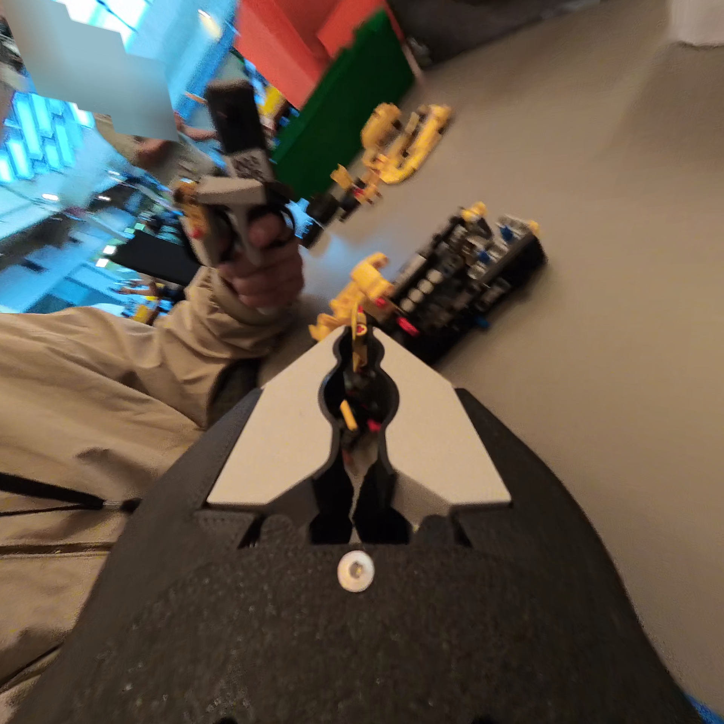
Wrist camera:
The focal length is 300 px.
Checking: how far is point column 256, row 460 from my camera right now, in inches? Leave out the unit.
2.9
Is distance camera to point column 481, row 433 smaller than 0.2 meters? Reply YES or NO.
YES.
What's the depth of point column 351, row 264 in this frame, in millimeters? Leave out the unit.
369
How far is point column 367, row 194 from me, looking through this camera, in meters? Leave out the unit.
0.393
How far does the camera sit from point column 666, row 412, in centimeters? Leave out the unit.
11.7
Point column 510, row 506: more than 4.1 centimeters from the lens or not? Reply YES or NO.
YES.
